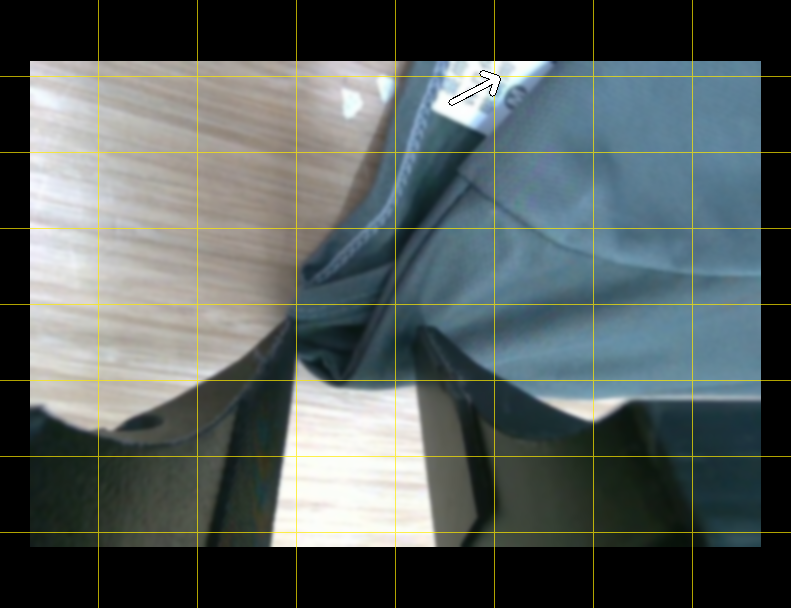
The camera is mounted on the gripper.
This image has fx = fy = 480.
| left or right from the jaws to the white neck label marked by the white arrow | Right. |
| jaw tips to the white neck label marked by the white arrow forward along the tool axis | 4.4 centimetres. |
